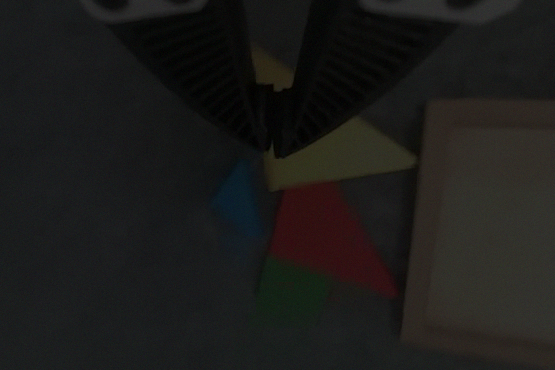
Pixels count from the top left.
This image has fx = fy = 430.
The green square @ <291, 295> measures 4 centimetres across.
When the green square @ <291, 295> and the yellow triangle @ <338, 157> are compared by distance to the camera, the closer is the yellow triangle.
